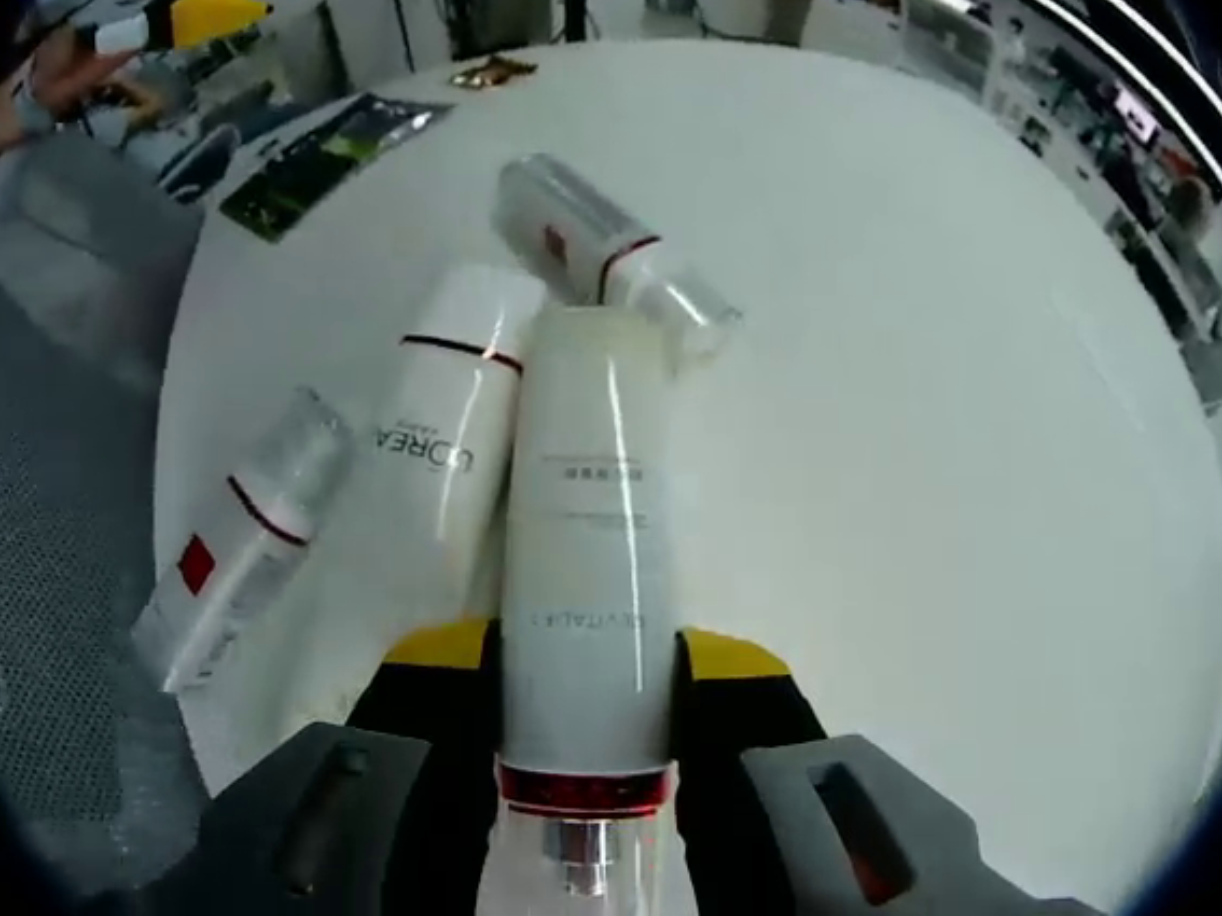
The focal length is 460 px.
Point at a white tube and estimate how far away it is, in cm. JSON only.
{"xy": [589, 623], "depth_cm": 8.6}
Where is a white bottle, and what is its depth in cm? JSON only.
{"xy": [559, 225], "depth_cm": 16.5}
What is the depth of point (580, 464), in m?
0.10
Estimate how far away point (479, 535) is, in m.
0.12
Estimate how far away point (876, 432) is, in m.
0.15
